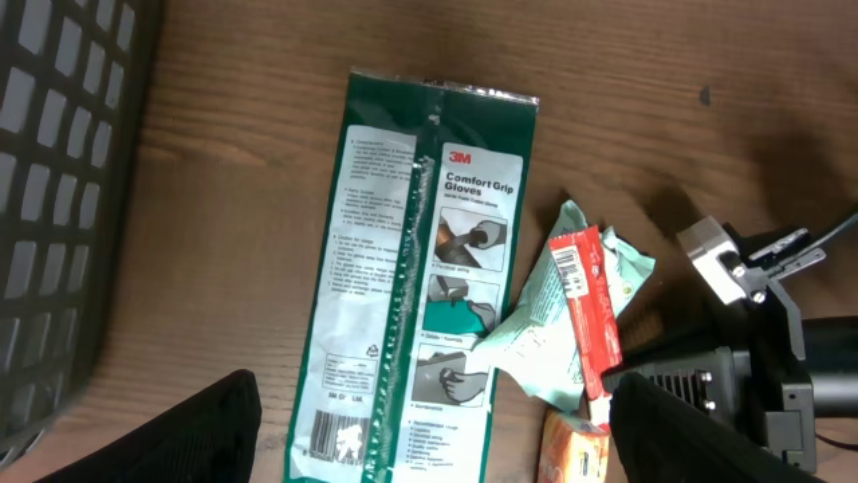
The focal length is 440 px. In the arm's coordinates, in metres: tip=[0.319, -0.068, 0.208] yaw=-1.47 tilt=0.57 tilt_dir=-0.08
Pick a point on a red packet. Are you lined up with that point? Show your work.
Red packet: at (577, 247)
Spot straight below the gripper: (396, 322)
Offset right in the image ~ 0.116 m
Offset up in the image ~ 0.050 m
Image right, in the arm's axes = (cos(yaw), sin(yaw)) = (cos(-1.47), sin(-1.47)) = (0.101, -0.995)
Image up, in the arm's axes = (-sin(yaw), cos(yaw)) = (0.995, 0.101)
Move = offset right * image right + offset up * image up = 0.116 * (0.101, -0.995) + 0.050 * (0.995, 0.101) = (0.061, -0.110) m
New position = tip + move = (0.319, -0.068) + (0.061, -0.110) = (0.380, -0.178) m
Distance to move = sqrt(0.061**2 + (-0.110)**2) = 0.126 m
Lined up (within 0.02 m)? 0.126 >= 0.02, so no
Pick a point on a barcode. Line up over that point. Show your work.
Barcode: at (338, 435)
Spot straight below the gripper: (396, 322)
Offset right in the image ~ -0.035 m
Offset up in the image ~ -0.072 m
Image right, in the arm's axes = (cos(yaw), sin(yaw)) = (cos(-1.47), sin(-1.47)) = (0.101, -0.995)
Image up, in the arm's axes = (-sin(yaw), cos(yaw)) = (0.995, 0.101)
Move = offset right * image right + offset up * image up = -0.035 * (0.101, -0.995) + (-0.072) * (0.995, 0.101) = (-0.075, 0.028) m
New position = tip + move = (0.319, -0.068) + (-0.075, 0.028) = (0.244, -0.040) m
Distance to move = sqrt((-0.075)**2 + 0.028**2) = 0.080 m
Lined up already (within 0.02 m)? 0.080 >= 0.02, so no
